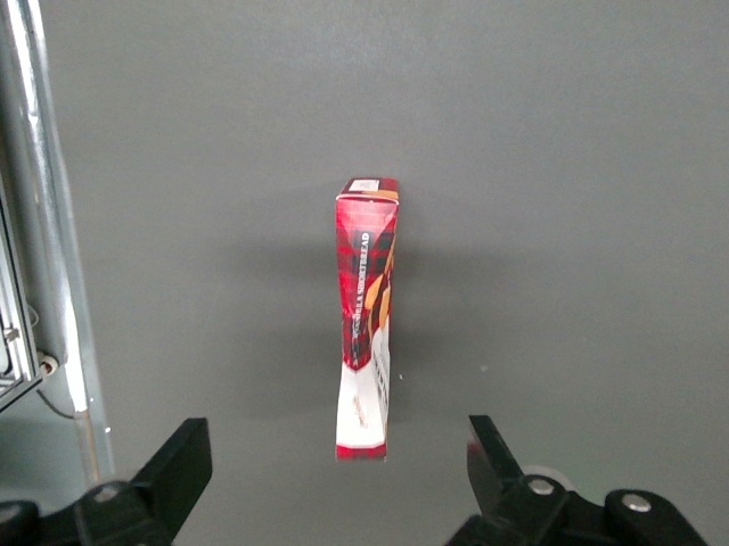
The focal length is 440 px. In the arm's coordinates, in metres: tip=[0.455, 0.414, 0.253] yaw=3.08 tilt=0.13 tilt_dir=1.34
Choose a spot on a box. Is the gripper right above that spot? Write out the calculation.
Box: pixel (367, 313)
Going straight down, the gripper lands at: (353, 294)
Gap right in the picture ≈ 0.010 m
Gap up in the picture ≈ -0.015 m
Picture right, in the arm's axes = (cos(yaw), sin(yaw)) = (cos(3.08), sin(3.08)) = (-0.998, 0.062)
Picture up, in the arm's axes = (-sin(yaw), cos(yaw)) = (-0.062, -0.998)
Move = gap right · picture right + gap up · picture up = 0.010 · (-0.998, 0.062) + (-0.015) · (-0.062, -0.998) = (-0.009, 0.016) m
Goal = tip + move = (0.455, 0.414) + (-0.009, 0.016) = (0.446, 0.430) m
Length of the move = √((-0.009)² + 0.016²) = 0.018 m
Lined up (within 0.02 m)? 0.018 < 0.02, so yes
